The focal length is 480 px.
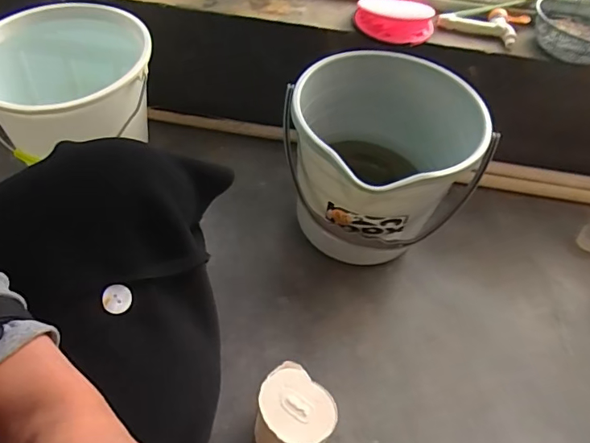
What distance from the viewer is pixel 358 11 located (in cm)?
87.6

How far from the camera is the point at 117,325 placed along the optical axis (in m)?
0.332

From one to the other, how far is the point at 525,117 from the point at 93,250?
0.883 metres

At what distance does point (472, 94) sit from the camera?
74.8 cm

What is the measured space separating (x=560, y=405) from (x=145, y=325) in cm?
68.6

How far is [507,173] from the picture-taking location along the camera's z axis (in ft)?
3.343

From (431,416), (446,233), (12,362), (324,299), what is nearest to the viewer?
(12,362)

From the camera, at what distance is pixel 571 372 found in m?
0.808

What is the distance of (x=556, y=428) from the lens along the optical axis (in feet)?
2.475

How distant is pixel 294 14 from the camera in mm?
875

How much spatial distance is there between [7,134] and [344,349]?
2.055 ft

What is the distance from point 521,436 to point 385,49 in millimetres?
623

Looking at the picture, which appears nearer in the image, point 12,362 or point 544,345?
point 12,362

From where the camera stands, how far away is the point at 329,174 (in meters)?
0.700

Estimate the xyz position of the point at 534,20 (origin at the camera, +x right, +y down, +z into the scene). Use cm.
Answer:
(44.4, -37.7, 90.1)

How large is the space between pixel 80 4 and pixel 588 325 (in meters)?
1.064

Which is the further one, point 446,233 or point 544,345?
point 446,233

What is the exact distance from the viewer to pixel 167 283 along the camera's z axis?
0.354m

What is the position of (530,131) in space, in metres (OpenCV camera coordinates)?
(0.464, -0.182, 0.979)

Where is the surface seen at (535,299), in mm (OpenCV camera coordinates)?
(416, 131, 892)

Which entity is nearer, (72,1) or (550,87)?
(72,1)

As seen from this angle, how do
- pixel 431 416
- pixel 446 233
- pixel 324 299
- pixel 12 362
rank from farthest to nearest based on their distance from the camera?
pixel 446 233, pixel 324 299, pixel 431 416, pixel 12 362

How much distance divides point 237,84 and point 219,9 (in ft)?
0.516
